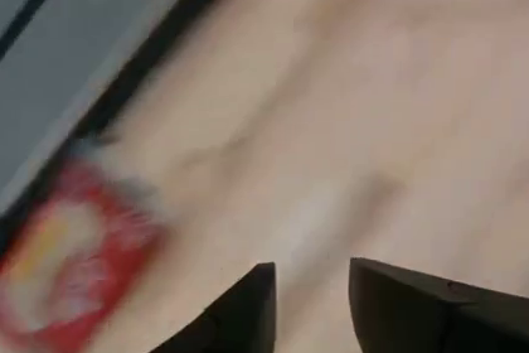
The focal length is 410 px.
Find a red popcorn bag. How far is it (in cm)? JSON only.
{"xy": [86, 243], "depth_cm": 33.5}
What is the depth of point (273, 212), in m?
0.325
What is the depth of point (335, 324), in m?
0.299
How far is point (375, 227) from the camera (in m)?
0.304
